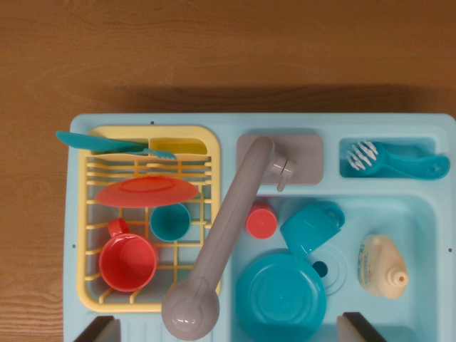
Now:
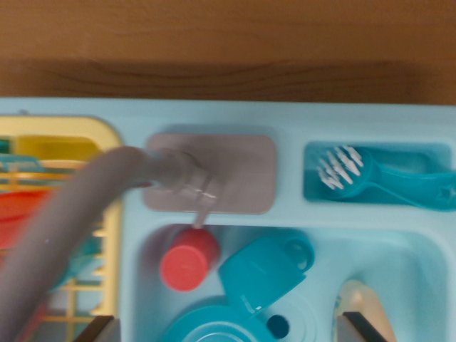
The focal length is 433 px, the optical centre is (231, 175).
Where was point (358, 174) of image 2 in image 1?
[375, 159]
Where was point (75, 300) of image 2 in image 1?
[177, 254]
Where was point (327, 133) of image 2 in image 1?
[354, 132]
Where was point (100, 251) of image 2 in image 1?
[195, 219]
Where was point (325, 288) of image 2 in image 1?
[351, 241]
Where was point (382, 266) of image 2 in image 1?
[390, 224]
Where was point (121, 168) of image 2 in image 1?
[269, 147]
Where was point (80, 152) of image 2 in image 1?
[187, 149]
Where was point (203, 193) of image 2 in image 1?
[284, 169]
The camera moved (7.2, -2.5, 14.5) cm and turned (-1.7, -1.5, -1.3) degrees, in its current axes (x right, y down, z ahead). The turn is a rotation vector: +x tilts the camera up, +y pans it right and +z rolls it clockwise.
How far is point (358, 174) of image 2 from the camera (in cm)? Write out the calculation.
Same point in image 1: (375, 159)
Lens distortion: small
Corrected for the turn = (375, 159) rotated by (1.7, 1.5, 1.3) degrees = (388, 149)
Shift in x = 388 - 358 = 30 px
Pixels from centre = 388 - 231 = 157 px
Depth = (focal length * move right - pixels from centre * move ahead) / shift = (433 * 7.2 - 157 * 14.5) / 30 = (3117.6 - 2276.5) / 30 = 841.1 / 30 = 28.0 cm
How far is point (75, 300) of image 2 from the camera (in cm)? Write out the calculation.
Same point in image 1: (177, 254)
Lens distortion: small
Corrected for the turn = (177, 254) rotated by (1.7, 1.5, 1.3) degrees = (187, 239)
Shift in x = 187 - 75 = 112 px
Pixels from centre = 187 - 231 = -44 px
Depth = (focal length * move right - pixels from centre * move ahead) / shift = (433 * 7.2 - (-44) * 14.5) / 112 = (3117.6 - (-638)) / 112 = 3755.6 / 112 = 33.5 cm
